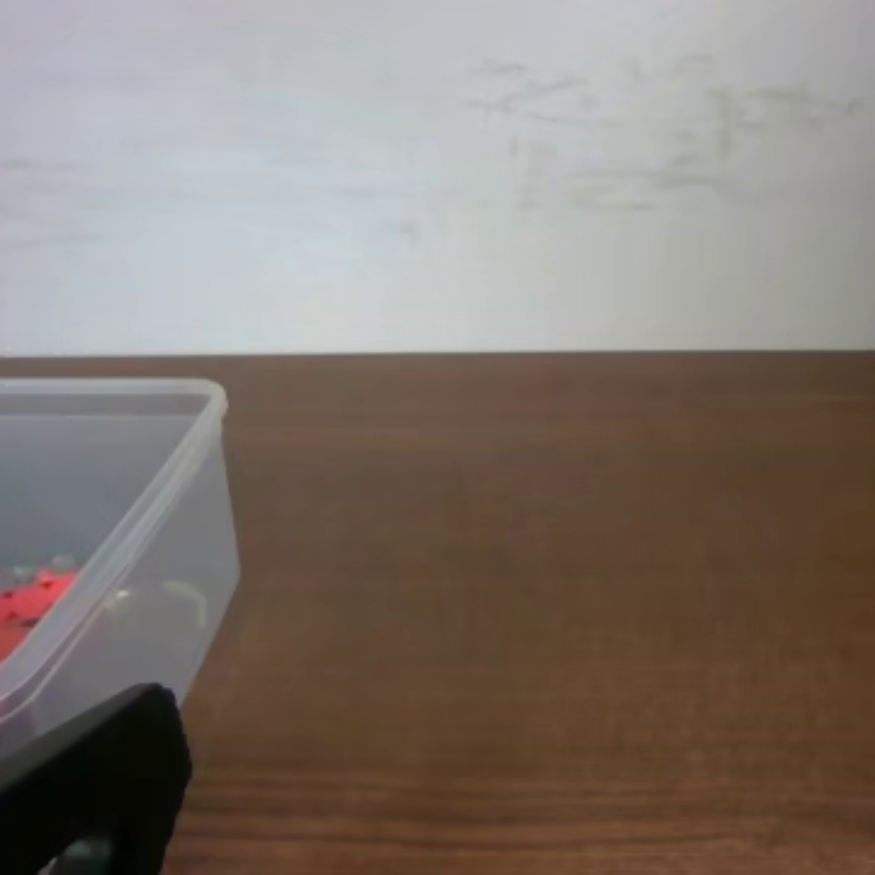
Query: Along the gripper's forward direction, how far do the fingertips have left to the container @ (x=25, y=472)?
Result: 25.0 centimeters forward.
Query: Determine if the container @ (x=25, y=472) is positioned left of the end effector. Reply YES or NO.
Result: YES.
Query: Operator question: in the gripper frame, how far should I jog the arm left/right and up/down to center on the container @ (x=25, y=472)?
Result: 24.6 centimeters left; 9.6 centimeters down.
